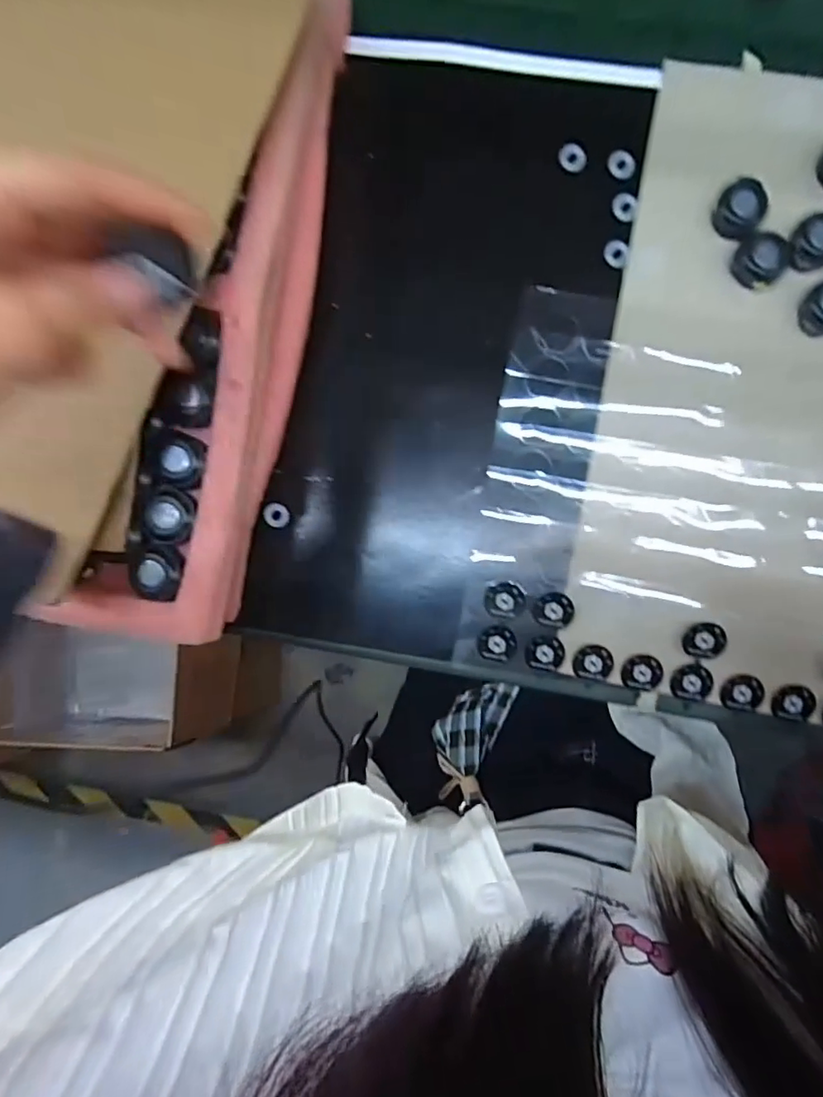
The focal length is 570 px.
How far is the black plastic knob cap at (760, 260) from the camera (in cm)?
32.3
